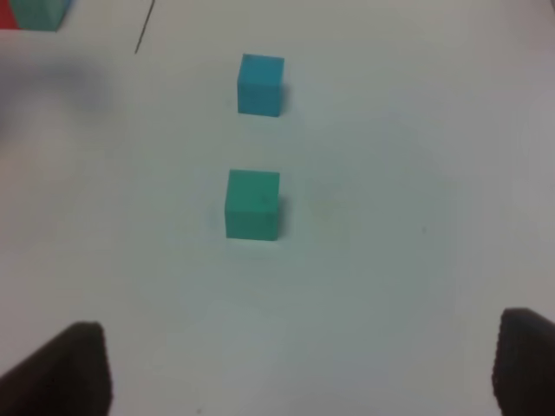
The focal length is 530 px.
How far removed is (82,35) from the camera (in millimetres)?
568

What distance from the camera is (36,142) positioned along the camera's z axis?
470mm

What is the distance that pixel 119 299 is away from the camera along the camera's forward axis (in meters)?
0.383

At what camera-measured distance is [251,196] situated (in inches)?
15.80

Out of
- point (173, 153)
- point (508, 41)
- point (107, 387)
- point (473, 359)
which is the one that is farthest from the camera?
point (508, 41)

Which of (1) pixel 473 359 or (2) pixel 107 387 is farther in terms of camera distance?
(1) pixel 473 359

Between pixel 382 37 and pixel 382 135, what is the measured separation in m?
0.159

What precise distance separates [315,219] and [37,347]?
0.224 m

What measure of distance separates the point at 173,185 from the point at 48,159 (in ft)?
0.366

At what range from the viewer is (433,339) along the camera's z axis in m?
0.380

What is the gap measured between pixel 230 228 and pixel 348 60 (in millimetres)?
265

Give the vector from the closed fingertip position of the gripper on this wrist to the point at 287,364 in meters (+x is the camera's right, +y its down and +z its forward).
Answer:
(0.003, 0.076, 0.241)

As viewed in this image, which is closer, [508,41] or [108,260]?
[108,260]

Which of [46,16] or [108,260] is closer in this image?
[108,260]

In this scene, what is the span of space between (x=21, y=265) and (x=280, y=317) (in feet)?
0.641

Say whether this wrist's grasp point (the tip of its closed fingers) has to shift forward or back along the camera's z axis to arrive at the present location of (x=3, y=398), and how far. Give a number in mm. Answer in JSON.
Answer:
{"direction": "back", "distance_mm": 35}

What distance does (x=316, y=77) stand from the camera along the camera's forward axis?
1.809ft

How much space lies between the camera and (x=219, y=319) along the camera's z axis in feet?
1.241

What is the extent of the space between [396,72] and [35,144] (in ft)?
1.194

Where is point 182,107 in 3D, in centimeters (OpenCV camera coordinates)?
(-9.3, -9.7, 51.1)

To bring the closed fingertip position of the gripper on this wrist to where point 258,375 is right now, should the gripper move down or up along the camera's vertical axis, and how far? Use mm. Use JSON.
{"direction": "down", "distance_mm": 82}

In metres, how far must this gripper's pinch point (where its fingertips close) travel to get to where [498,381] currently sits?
0.047

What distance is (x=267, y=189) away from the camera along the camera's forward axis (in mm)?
406

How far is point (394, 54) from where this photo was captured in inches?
23.01

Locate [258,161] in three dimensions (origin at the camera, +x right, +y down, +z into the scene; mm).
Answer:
(-18, -42, 474)

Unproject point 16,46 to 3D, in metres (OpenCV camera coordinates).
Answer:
(-0.271, -0.168, 0.550)

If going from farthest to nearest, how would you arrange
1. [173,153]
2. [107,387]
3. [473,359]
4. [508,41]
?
[508,41]
[173,153]
[473,359]
[107,387]
